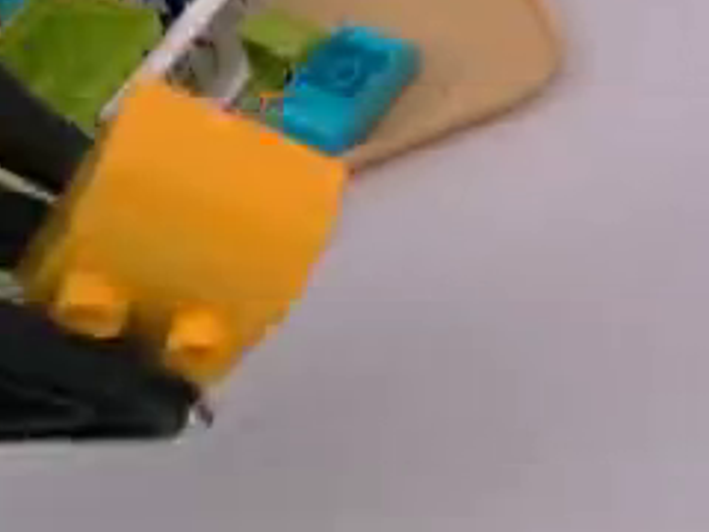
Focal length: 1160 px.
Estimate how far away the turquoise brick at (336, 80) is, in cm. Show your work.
True size ≈ 4.3 cm
Edges: (302, 53), (383, 117)
Size in pixels = sqrt((383 - 302)^2 + (117 - 53)^2) = 103 px
Distance from the camera = focal length * true size / size in pixels = 1160 * 4.3 / 103 = 48.4 cm
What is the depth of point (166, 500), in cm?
39.4
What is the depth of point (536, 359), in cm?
40.5
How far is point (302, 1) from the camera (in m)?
0.531
